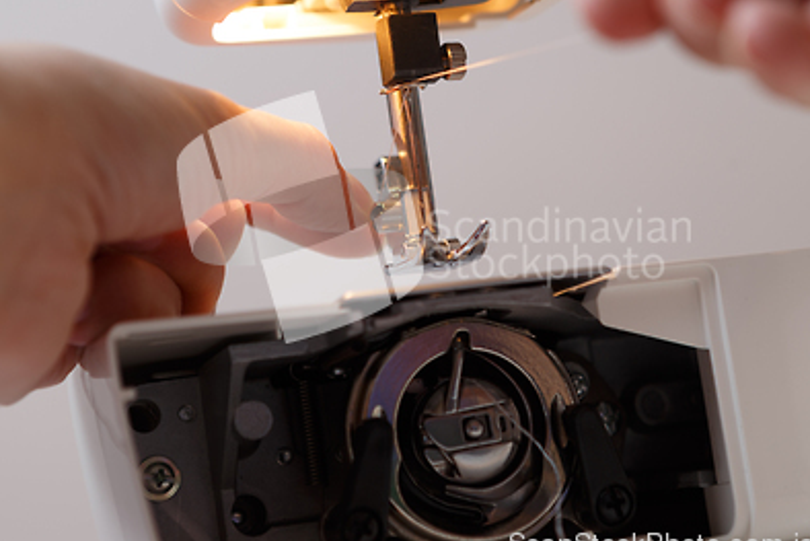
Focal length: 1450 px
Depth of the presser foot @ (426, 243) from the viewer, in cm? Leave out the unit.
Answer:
30
